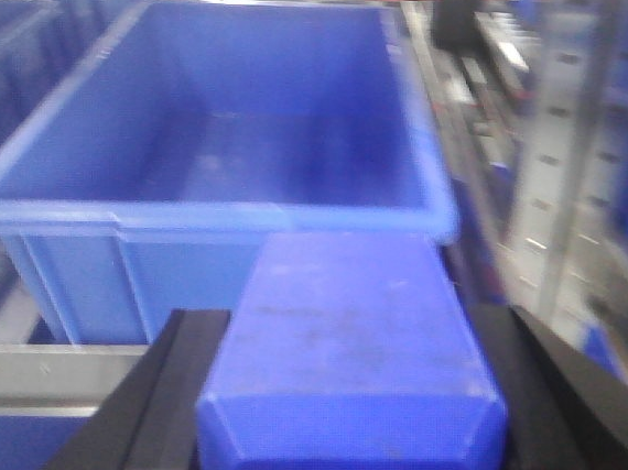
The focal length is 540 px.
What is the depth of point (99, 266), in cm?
41.2
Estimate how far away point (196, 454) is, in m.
0.073
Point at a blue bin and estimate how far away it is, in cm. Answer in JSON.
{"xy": [216, 126], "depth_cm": 78.6}
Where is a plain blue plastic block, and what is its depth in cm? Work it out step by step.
Pixel: (350, 373)
Edges: (217, 356), (482, 356)
Apparent size = 482 - 217 = 265 px
True size ≈ 3.8 cm
Distance from the camera = focal length * true size / apparent size = 540 * 3.8 / 265 = 7.7 cm
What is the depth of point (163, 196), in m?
0.654
